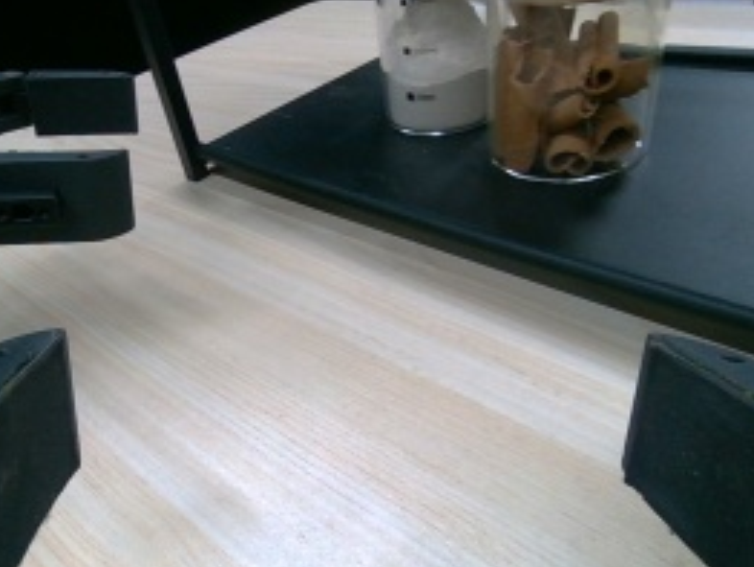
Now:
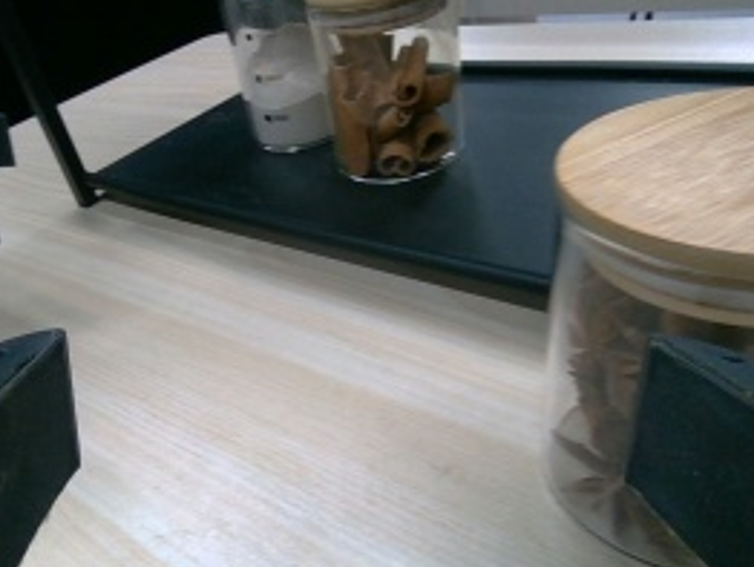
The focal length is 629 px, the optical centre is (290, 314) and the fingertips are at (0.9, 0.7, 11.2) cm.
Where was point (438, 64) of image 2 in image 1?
[634, 47]
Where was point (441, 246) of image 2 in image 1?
[621, 262]
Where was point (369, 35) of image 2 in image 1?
[552, 7]
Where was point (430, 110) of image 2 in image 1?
[613, 101]
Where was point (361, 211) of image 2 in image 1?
[521, 213]
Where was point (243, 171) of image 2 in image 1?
[379, 154]
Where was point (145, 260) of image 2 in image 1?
[268, 249]
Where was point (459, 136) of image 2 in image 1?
[645, 134]
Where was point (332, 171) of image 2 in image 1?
[484, 162]
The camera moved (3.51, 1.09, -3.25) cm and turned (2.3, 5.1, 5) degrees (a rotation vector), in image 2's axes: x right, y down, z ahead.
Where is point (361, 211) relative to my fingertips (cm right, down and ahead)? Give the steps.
Match in image 1: (521, 213)
Lens distortion: small
Without the rotation = (521, 213) rotated by (-2.3, -5.1, -5) degrees = (450, 224)
Disparity in x = 450 - 361 = 89 px
Pixels from centre = 450 - 290 = 160 px
Depth = (focal length * move right - pixels from centre * move ahead) / disparity = (629 * 3.51 - 160 * (-3.25)) / 89 = (2207.79 - (-520)) / 89 = 2727.79 / 89 = 30.6 cm
Right of the camera = (x - centre x) * depth / focal length = (361 - 290) * 30.6 / 629 = 3.5 cm
Down from the camera = (y - centre y) * depth / focal length = (211 - 314) * 30.6 / 629 = -5.0 cm
Offset = (right, down, depth) - fingertips = (3.5, -5.0, 30.6) - (0.9, 0.7, 11.2) = (2.6, -5.7, 19.4) cm
Would the fingertips close on that exact spot? no
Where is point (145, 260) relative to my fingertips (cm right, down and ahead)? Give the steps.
Match in image 1: (268, 249)
Lens distortion: small
Without the rotation = (268, 249) rotated by (-2.3, -5.1, -5) degrees = (207, 279)
Disparity in x = 207 - 145 = 62 px
Pixels from centre = 207 - 290 = -83 px
Depth = (focal length * move right - pixels from centre * move ahead) / disparity = (629 * 3.51 - (-83) * (-3.25)) / 62 = (2207.79 - 269.75) / 62 = 1938.04 / 62 = 31.3 cm
Right of the camera = (x - centre x) * depth / focal length = (145 - 290) * 31.3 / 629 = -7.2 cm
Down from the camera = (y - centre y) * depth / focal length = (260 - 314) * 31.3 / 629 = -2.7 cm
Offset = (right, down, depth) - fingertips = (-7.2, -2.7, 31.3) - (0.9, 0.7, 11.2) = (-8.1, -3.4, 20.1) cm
Would the fingertips close on that exact spot? no
